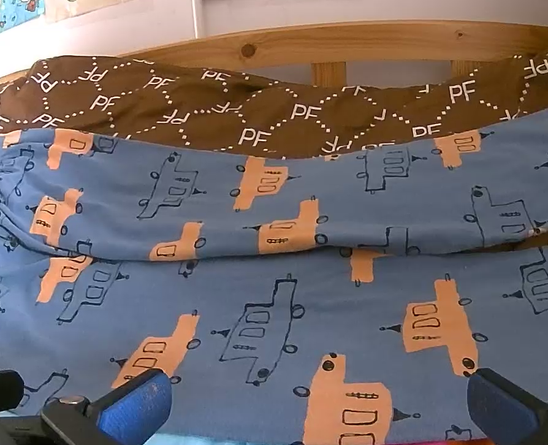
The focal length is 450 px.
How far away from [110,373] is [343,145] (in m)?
0.36

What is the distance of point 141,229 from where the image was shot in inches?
14.80

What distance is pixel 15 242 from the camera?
14.84 inches

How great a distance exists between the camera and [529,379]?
202 mm

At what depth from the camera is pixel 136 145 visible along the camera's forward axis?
461 millimetres

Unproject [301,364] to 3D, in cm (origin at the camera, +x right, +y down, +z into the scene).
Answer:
(1.5, 8.0, 25.1)

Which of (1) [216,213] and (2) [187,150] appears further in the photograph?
(2) [187,150]

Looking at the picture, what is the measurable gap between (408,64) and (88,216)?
0.43 metres

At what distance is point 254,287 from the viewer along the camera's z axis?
321mm

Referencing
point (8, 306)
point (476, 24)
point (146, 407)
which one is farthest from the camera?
point (476, 24)

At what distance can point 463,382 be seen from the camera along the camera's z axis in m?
0.20

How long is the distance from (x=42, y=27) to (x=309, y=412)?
820 mm

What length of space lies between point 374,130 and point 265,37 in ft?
0.70

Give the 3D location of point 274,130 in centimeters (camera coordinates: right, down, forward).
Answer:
(-0.1, -10.8, 53.4)

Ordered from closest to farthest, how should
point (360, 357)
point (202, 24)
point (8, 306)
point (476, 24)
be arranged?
1. point (360, 357)
2. point (8, 306)
3. point (476, 24)
4. point (202, 24)

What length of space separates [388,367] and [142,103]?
0.43 m

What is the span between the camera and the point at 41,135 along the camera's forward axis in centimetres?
43.4

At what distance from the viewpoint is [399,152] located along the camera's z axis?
0.40 meters

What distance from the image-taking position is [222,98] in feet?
1.85

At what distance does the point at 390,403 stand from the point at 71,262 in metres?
0.28

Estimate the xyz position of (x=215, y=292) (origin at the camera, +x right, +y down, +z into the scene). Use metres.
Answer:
(-0.042, 0.049, 0.324)

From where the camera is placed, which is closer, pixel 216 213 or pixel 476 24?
pixel 216 213
